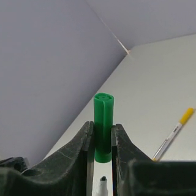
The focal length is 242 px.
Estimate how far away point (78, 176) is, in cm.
7.9
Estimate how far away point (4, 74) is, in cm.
74.8
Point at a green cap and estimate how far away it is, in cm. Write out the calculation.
Position in the image: (104, 117)
Edges: (103, 93), (103, 162)
Span in pixels = 162 - 93 = 69 px
True span ≈ 4.3 cm
Distance from the camera = focal length * true span / span in pixels = 242 * 4.3 / 69 = 15.1 cm
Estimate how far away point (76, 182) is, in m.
0.075
